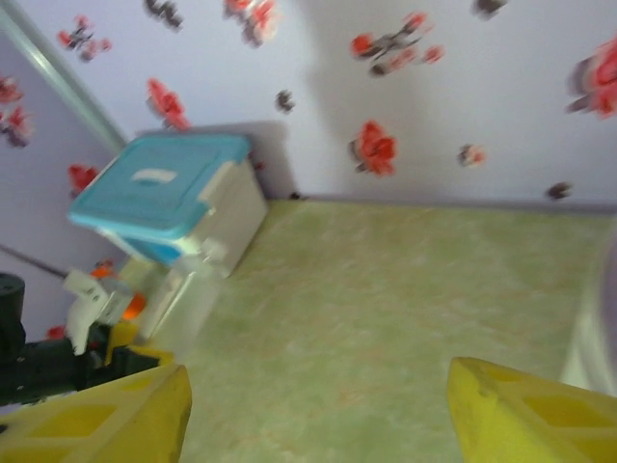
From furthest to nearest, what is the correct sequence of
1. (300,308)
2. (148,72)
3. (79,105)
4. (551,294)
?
1. (79,105)
2. (148,72)
3. (300,308)
4. (551,294)

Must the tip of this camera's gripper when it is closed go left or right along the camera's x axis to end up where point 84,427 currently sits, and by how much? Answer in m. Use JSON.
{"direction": "left", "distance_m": 0.046}

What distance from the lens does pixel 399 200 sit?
0.72 m

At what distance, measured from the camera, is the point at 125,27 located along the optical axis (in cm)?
63.3

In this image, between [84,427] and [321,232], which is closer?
[84,427]

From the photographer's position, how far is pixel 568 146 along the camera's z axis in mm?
524

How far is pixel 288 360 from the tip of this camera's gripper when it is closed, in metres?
0.51

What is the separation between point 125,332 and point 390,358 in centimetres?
34.6

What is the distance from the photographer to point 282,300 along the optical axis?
2.135ft

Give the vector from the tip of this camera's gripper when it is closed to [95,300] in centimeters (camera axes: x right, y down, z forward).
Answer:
(-22.4, 3.4, 29.2)

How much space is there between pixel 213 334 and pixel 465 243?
1.479ft

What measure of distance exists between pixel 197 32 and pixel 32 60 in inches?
15.05

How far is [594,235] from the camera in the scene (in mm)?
546

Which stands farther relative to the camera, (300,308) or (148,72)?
(148,72)

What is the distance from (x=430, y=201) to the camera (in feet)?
2.29

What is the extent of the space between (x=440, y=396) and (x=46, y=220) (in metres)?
0.80

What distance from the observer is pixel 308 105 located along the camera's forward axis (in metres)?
0.63

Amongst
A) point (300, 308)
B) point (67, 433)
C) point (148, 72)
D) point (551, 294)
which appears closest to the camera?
point (67, 433)

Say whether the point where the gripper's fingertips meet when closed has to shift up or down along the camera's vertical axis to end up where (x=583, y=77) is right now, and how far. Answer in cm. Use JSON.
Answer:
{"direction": "up", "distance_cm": 22.4}

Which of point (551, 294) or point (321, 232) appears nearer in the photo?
point (551, 294)

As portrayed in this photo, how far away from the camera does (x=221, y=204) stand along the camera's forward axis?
0.64 m

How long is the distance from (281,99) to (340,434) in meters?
0.52

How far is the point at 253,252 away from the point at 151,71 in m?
0.39

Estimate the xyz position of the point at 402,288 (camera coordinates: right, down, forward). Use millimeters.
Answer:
(144, 89, 591)

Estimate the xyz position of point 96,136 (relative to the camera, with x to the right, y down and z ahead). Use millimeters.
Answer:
(-488, -218, 848)

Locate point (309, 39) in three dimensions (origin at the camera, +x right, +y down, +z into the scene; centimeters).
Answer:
(-0.2, -27.8, 53.8)

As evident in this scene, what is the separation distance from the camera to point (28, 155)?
0.73m
